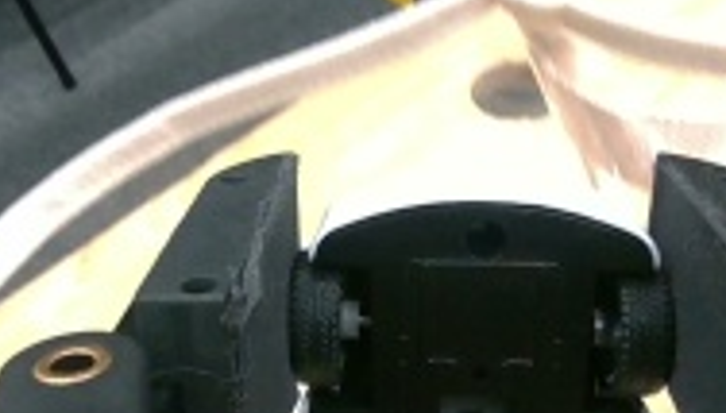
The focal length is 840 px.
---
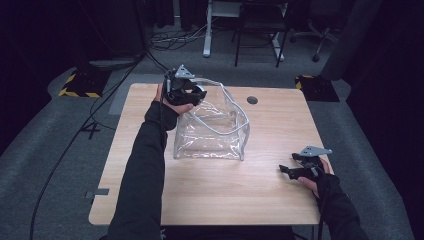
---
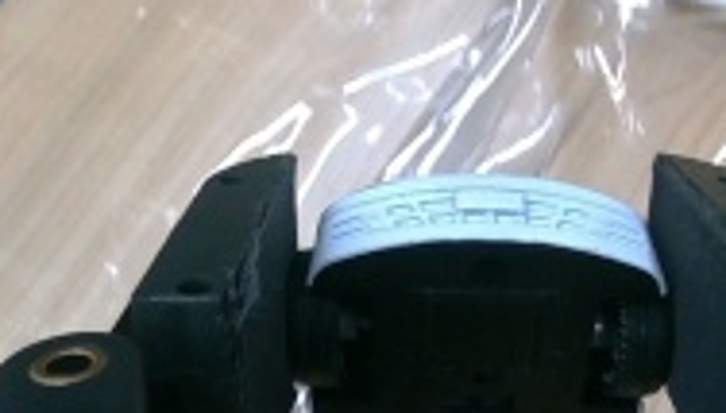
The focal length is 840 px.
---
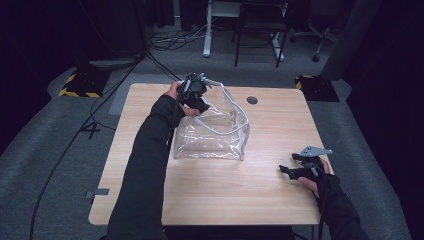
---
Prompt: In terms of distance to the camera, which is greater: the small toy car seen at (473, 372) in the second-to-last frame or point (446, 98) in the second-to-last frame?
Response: Point (446, 98) in the second-to-last frame.

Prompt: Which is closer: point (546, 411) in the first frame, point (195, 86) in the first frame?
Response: Point (546, 411) in the first frame.

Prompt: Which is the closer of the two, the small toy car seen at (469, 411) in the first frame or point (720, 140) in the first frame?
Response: The small toy car seen at (469, 411) in the first frame.

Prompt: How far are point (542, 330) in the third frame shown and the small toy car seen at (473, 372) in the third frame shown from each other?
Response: 0.4 inches.

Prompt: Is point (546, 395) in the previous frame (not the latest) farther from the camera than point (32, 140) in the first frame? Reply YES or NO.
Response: NO.

